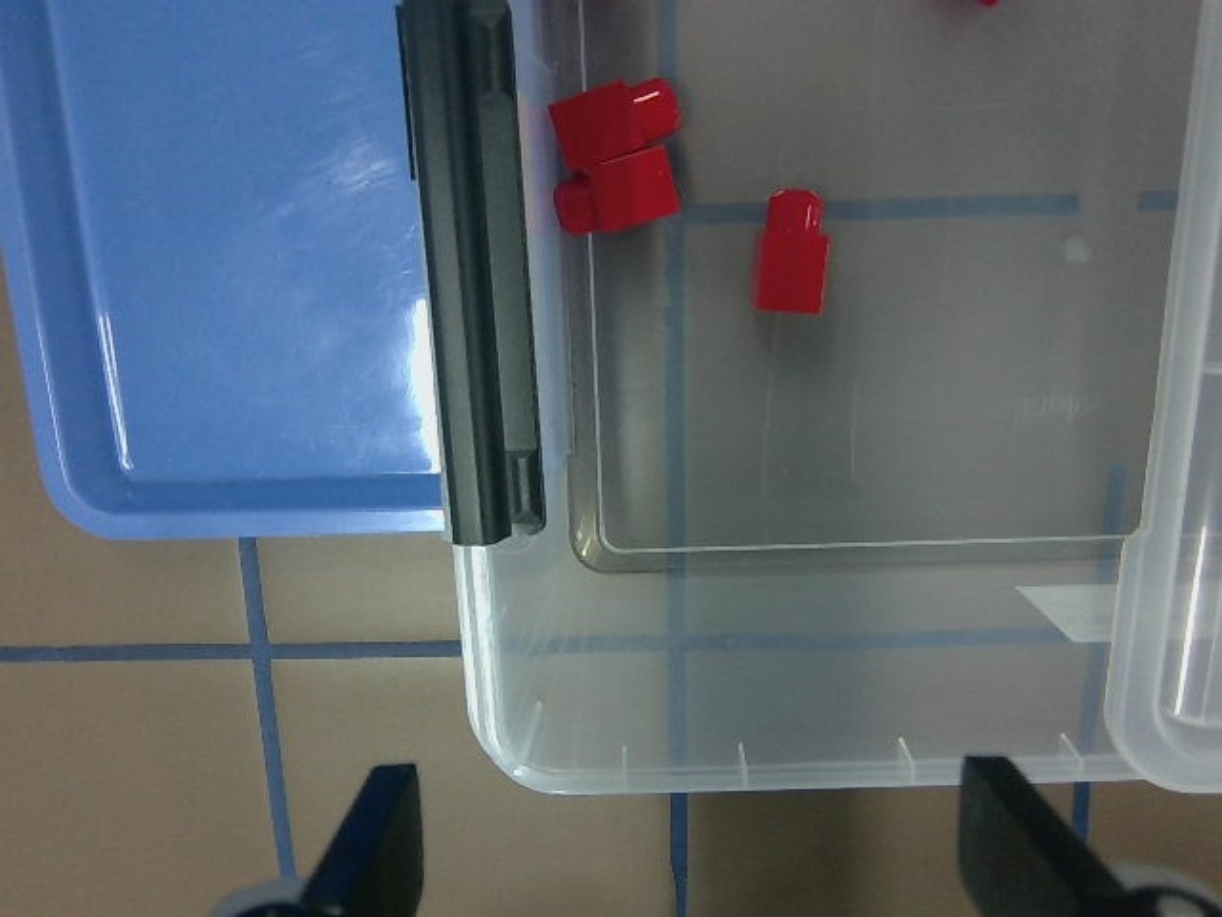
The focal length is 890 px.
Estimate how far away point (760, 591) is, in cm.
49.5
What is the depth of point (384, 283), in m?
0.459
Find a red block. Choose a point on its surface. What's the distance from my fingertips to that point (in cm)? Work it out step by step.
Where the fingertips would meet: pixel (684, 779), depth ≈ 16.0 cm
Red block: pixel (791, 272), depth ≈ 41.9 cm
Forward = object depth - fingertip depth = 41.9 - 16.0 = 25.9 cm
Right of the fingertips ≈ 7.1 cm
Down from the fingertips ≈ -14.7 cm
Straight-line distance = √(forward² + right² + down²) = √(25.9² + 7.1² + (-14.7)²) = 30.6 cm
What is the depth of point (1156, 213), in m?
0.447
